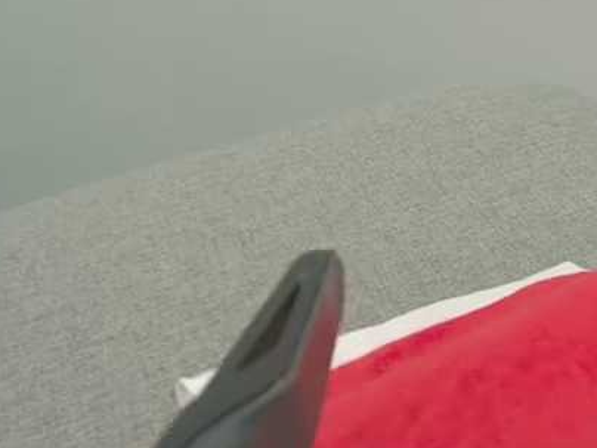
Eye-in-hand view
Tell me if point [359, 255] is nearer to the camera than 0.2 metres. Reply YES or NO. NO.
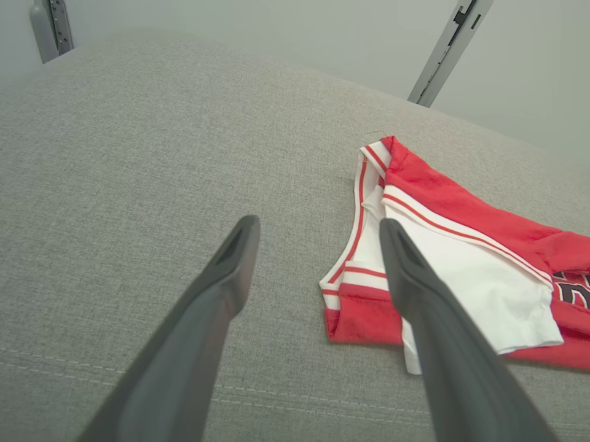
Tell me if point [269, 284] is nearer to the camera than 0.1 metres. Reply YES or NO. NO.
